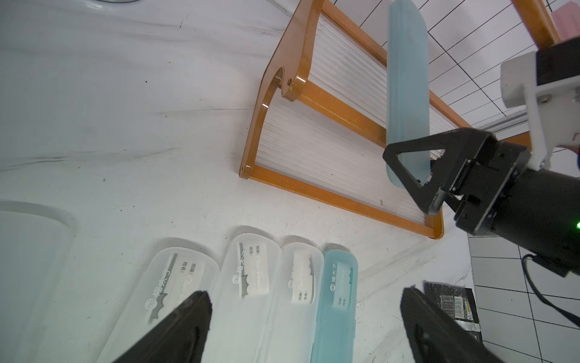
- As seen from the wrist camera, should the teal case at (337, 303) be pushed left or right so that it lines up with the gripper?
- left
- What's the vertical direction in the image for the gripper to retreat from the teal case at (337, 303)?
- up
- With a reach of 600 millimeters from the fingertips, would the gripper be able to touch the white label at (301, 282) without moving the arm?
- yes
